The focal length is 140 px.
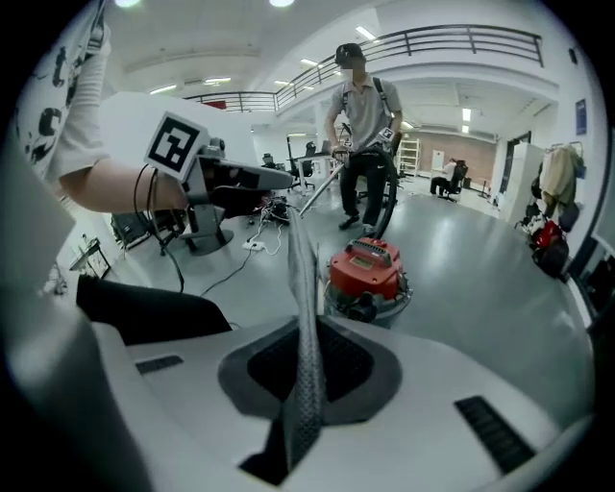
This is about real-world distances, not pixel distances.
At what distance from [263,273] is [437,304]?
3.933 ft

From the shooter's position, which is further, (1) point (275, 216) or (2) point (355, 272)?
(1) point (275, 216)

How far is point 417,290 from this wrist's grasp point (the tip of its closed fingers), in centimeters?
98.0

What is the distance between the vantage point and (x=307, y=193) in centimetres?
316.1

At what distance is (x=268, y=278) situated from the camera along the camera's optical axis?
102.5 centimetres

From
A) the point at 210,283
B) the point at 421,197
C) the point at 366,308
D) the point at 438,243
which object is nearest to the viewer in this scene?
the point at 366,308

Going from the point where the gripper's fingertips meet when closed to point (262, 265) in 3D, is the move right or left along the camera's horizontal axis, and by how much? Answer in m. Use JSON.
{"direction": "left", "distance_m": 0.400}

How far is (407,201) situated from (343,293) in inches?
102.91

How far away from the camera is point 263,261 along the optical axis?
3.919 ft

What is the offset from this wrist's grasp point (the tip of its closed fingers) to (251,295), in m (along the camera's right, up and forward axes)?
(-0.402, -0.290, 0.793)

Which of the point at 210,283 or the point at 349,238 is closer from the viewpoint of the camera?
the point at 210,283

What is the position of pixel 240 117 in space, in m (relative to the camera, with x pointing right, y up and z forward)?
(-2.106, 3.729, 3.196)

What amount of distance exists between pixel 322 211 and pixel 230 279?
150.1 centimetres

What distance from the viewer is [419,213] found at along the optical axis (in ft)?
5.845

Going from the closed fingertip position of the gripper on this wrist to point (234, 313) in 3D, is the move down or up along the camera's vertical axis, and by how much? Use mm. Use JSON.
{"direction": "down", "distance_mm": 378}

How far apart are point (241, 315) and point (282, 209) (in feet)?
4.361

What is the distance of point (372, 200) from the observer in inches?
46.49

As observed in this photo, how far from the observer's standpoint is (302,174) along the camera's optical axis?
2.774m

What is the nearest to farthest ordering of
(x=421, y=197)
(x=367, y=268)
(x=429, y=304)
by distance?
(x=367, y=268) < (x=429, y=304) < (x=421, y=197)

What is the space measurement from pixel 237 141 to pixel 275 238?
3.930m

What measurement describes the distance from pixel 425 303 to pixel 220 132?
5117 mm

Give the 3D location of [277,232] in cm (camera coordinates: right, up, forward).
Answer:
(-40.5, 14.2, 164.1)

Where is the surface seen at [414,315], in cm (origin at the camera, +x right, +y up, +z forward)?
(55.5, -38.8, 64.4)

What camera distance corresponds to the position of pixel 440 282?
79.5cm

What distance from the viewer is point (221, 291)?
0.935m

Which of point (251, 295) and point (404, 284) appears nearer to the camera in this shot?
point (404, 284)

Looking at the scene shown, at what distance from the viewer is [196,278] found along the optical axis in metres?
1.065
